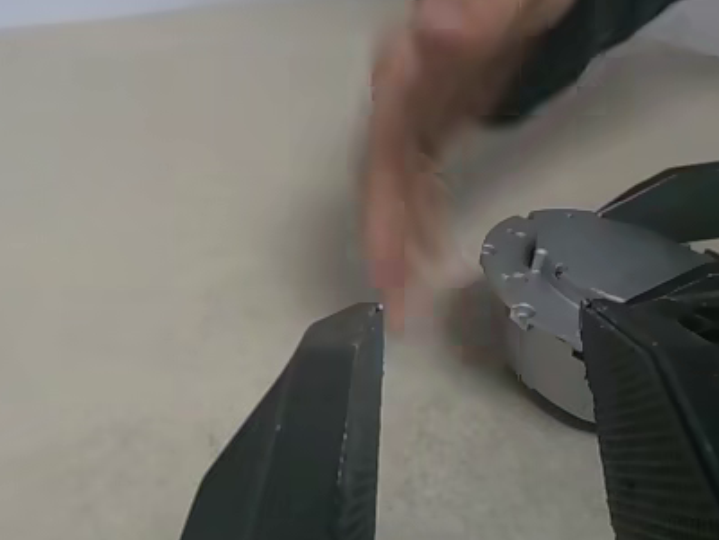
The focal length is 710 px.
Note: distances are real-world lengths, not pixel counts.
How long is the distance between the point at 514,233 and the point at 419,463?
78 millimetres

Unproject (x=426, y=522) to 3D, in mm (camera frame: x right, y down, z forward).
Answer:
(17, 65, 181)

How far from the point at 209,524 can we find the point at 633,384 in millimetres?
49

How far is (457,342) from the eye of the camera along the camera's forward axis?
24.0 cm

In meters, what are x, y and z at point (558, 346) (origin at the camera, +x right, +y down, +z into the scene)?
(0.057, 0.022, 0.199)

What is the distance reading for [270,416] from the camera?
0.238 feet

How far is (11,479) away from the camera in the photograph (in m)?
0.192

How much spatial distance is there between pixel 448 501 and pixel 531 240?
0.272 ft

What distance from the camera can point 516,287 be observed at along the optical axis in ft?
0.684

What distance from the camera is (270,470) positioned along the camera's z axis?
0.066 meters

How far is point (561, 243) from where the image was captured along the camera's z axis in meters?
0.215

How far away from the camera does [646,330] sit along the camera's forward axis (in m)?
0.083

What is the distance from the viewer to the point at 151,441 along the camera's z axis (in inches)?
8.07

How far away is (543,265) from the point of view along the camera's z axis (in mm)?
207

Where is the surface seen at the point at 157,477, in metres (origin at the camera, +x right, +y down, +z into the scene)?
(-0.054, 0.056, 0.196)
